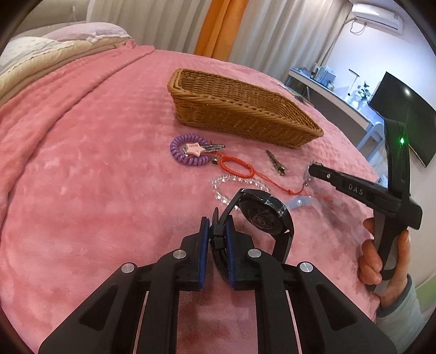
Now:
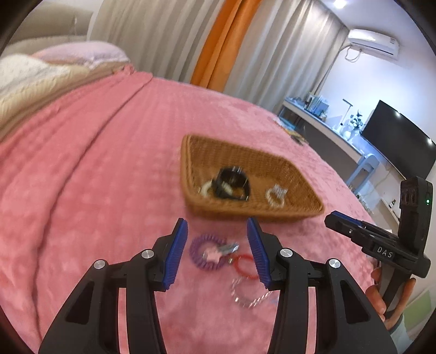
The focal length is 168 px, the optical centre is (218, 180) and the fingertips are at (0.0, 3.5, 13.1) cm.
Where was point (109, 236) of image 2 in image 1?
[96, 137]
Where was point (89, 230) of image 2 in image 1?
[79, 136]
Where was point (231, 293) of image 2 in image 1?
[214, 190]
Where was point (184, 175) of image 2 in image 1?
[171, 84]
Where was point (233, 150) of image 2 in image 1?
[226, 83]
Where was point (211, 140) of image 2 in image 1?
[204, 73]
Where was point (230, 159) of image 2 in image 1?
[224, 91]
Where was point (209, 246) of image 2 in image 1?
[191, 142]
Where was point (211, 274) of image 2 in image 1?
[192, 169]
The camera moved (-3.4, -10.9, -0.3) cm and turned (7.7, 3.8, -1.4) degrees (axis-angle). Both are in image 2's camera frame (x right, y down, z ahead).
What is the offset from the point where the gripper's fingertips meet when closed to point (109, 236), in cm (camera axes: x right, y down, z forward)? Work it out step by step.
Match in image 1: (96, 137)
Lens distortion: too large to triangulate
Estimated depth: about 17.2 cm
Right of the camera: about -13.7 cm
Down from the camera: about 7.1 cm
Offset = (right, down, depth) - fingertips = (-13.7, 7.1, 17.2) - (0.0, 3.5, 13.1) = (-13.7, 3.6, 4.1) cm
Would the fingertips close on that exact spot? no
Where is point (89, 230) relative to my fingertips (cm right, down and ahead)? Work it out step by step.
Match in image 1: (79, 136)
Lens distortion: too large to triangulate
Estimated depth: about 16.4 cm
Right of the camera: about -16.7 cm
Down from the camera: about 6.5 cm
Offset = (right, down, depth) - fingertips = (-16.7, 6.5, 16.4) - (0.0, 3.5, 13.1) = (-16.7, 3.0, 3.3) cm
Would the fingertips close on that exact spot? no
